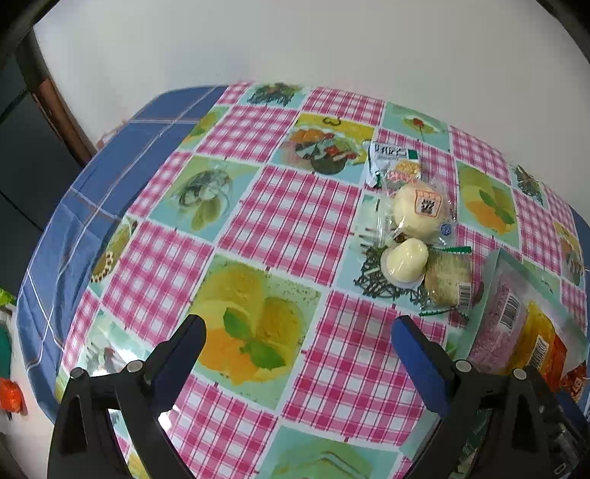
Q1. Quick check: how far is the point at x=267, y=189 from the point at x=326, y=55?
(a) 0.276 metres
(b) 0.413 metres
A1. a

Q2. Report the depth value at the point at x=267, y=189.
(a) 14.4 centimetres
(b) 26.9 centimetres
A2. b

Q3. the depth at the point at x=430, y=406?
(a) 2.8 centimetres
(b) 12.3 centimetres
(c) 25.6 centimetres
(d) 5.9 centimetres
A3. d

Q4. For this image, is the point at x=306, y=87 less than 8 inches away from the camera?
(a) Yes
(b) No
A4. b

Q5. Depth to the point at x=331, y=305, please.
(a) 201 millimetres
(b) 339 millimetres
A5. a

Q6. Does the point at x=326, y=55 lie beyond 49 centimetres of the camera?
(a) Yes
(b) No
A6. b

